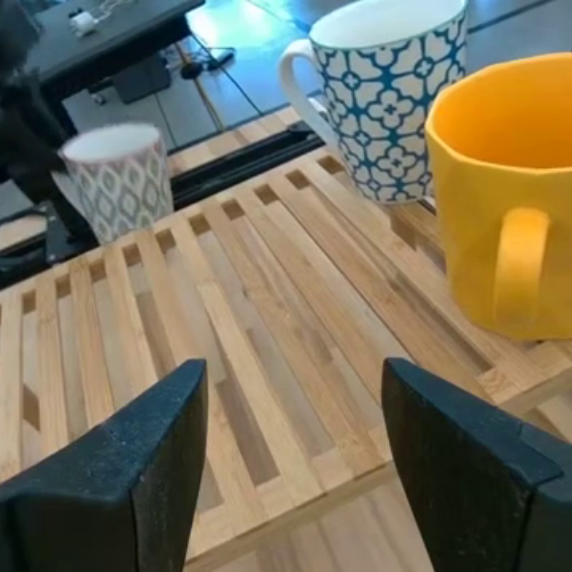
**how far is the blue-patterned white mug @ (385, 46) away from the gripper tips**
around 207 mm

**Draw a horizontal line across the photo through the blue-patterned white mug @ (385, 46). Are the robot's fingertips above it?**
no

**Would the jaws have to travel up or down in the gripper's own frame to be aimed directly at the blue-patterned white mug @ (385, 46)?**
up

